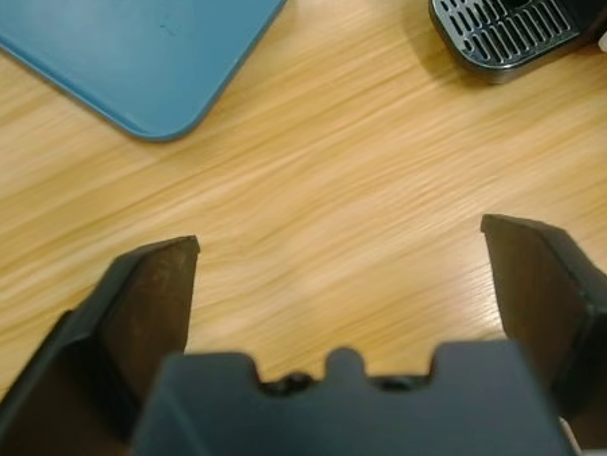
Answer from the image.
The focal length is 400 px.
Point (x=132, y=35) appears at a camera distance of 12.0 inches.
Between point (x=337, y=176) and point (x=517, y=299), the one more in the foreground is point (x=517, y=299).
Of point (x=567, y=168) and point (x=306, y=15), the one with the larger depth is point (x=306, y=15).
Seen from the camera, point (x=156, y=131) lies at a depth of 11.3 inches.
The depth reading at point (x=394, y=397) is 1.9 inches.
